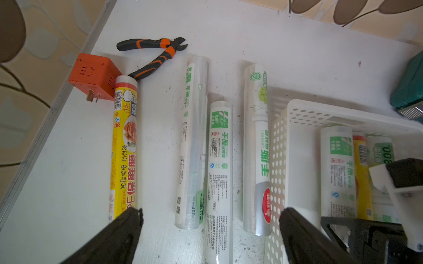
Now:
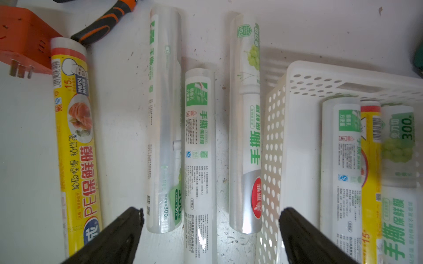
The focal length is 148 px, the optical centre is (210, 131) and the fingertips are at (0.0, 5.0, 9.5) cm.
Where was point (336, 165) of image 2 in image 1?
[329, 183]
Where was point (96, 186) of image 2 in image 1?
[135, 188]
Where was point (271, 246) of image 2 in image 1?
[278, 247]
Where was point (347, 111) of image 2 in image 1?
[337, 138]
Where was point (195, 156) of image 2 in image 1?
[217, 167]
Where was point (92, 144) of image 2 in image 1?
[135, 154]
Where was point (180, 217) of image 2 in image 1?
[203, 218]
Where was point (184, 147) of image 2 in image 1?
[208, 160]
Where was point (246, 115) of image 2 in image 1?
[257, 137]
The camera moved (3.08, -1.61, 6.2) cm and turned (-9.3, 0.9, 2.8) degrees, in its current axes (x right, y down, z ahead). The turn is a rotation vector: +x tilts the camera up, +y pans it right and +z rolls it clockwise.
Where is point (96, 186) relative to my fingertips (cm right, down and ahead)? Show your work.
In image 1: (135, 188)
Lens distortion: small
Corrected for the turn = (135, 188) rotated by (9.3, -0.9, -2.8) degrees = (138, 166)
Shift in x = 138 − 96 = 42 px
Pixels from centre = 138 − 210 = -72 px
Depth = (focal length × move right − pixels from centre × move ahead) / shift = (148 × 3.08 − (-72) × 6.2) / 42 = (455.84 − (-446.4)) / 42 = 902.24 / 42 = 21.5 cm
Right of the camera ≈ -16.7 cm
Down from the camera ≈ 7.6 cm
From the fingertips = (right, down, depth) − fingertips = (-16.7, 7.6, 21.5) − (0.0, 5.0, 9.5) = (-16.7, 2.6, 12.0) cm
Between the fingers? no
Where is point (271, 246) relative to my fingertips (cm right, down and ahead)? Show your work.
In image 1: (278, 247)
Lens distortion: small
Corrected for the turn = (278, 247) rotated by (9.3, -0.9, -2.8) degrees = (273, 209)
Shift in y = 209 − 246 = -37 px
Pixels from centre = 209 − 131 = 78 px
Depth = (focal length × move down − pixels from centre × move ahead) / shift = (148 × (-1.61) − 78 × 6.2) / (-37) = (-238.28 − 483.6) / (-37) = -721.88 / (-37) = 19.5 cm
Right of the camera ≈ 8.0 cm
Down from the camera ≈ 14.3 cm
From the fingertips = (right, down, depth) − fingertips = (8.0, 14.3, 19.5) − (0.0, 5.0, 9.5) = (8.0, 9.3, 10.0) cm
Between the fingers? no
